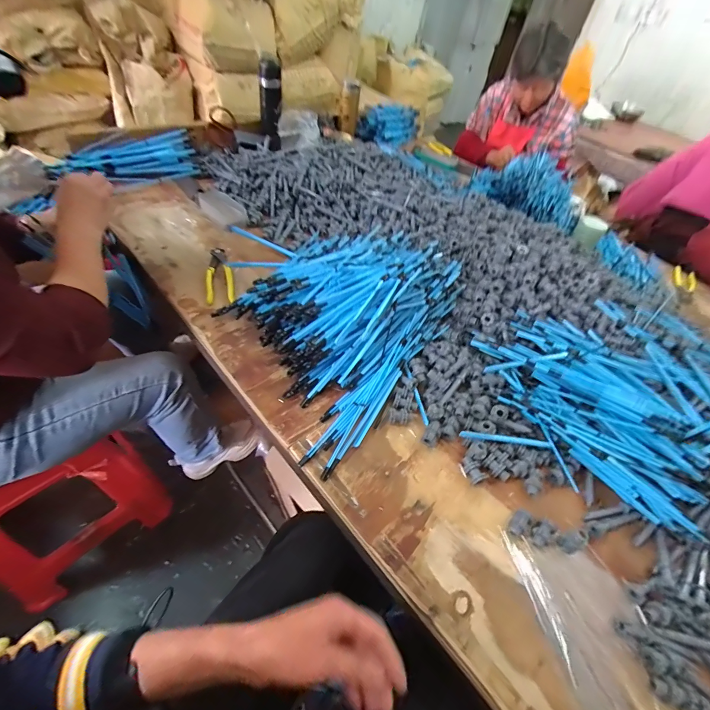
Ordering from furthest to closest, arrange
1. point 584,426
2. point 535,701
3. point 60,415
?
point 60,415 → point 584,426 → point 535,701

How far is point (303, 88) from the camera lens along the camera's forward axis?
87.92 inches

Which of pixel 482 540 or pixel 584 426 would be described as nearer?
pixel 482 540

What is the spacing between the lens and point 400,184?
99.8cm

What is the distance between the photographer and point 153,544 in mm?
1122

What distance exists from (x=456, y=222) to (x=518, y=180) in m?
0.299

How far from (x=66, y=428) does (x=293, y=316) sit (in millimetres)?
466

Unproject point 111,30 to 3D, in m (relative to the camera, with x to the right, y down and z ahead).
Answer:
(-1.313, -1.751, 1.959)

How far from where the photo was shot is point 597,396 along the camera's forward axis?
576 millimetres

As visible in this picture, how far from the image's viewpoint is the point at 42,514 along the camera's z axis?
1.127 meters

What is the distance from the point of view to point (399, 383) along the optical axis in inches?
23.03

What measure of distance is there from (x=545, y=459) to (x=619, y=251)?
787 millimetres

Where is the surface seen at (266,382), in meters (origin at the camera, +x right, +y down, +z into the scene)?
(-0.140, 0.044, 0.578)

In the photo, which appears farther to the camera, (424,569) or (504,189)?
(504,189)

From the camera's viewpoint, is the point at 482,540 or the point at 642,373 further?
the point at 642,373

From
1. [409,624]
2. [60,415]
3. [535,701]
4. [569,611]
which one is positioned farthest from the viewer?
[60,415]

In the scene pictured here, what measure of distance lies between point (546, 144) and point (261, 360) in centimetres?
157.8

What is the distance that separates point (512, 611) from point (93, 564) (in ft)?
3.470

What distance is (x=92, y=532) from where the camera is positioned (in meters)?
0.923

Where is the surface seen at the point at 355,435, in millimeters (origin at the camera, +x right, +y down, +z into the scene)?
(1, 116, 523)

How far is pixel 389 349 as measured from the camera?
59.7 cm

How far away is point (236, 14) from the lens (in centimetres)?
189.0

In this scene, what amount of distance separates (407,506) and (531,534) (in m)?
0.166
